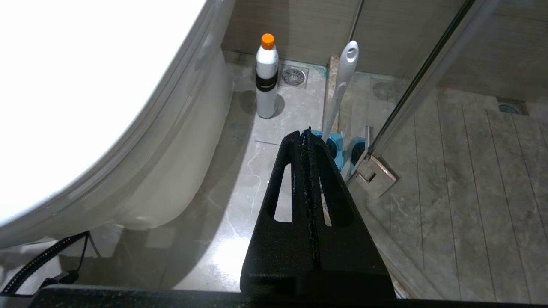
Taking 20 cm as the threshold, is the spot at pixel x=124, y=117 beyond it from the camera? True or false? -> True
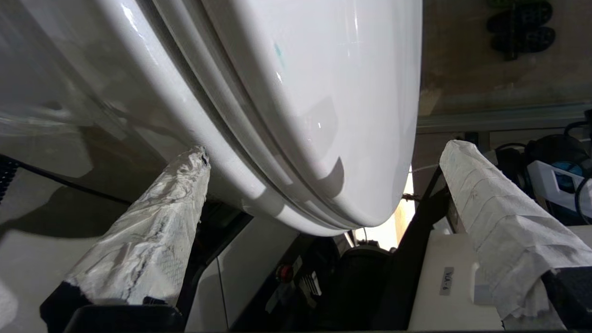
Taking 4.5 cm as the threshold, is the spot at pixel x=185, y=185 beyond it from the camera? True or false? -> True
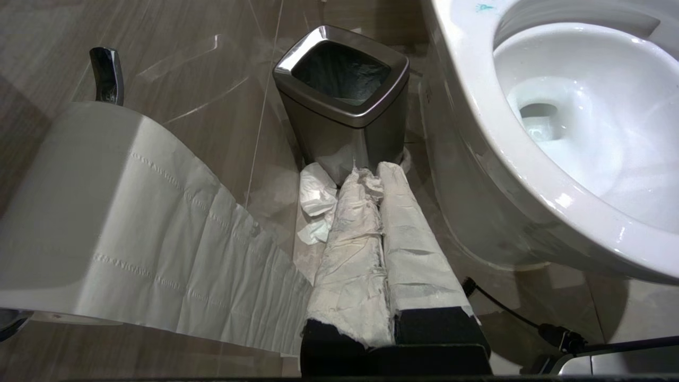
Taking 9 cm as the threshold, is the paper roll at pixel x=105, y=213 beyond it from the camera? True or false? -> True
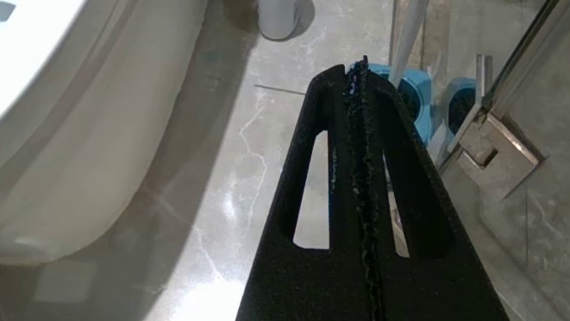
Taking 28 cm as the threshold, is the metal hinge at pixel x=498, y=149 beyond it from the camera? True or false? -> True
